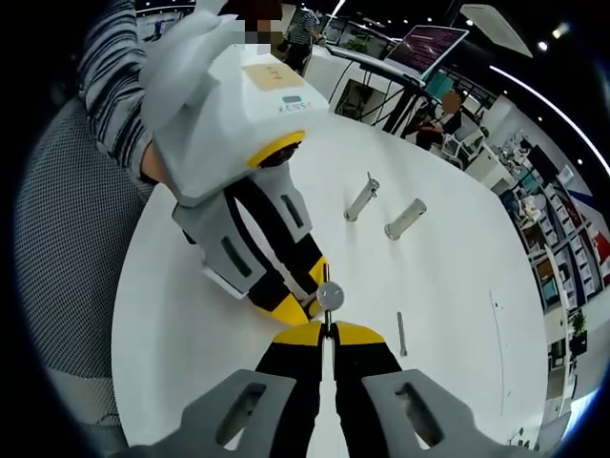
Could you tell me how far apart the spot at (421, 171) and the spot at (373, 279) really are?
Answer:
Just about 34.1 cm.
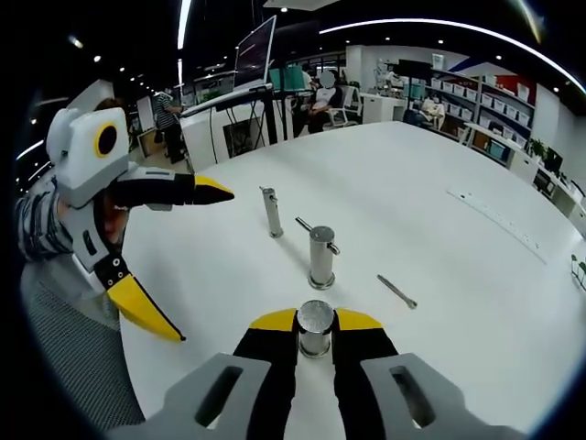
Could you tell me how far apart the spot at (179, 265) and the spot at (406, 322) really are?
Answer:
Just about 26.6 cm.
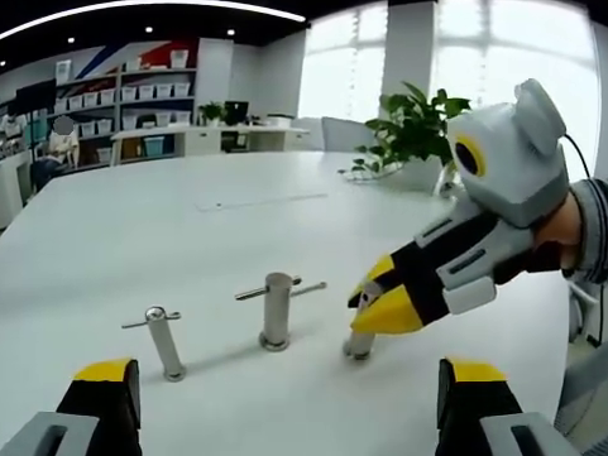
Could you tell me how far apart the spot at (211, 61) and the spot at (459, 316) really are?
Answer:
Just about 565.4 cm.
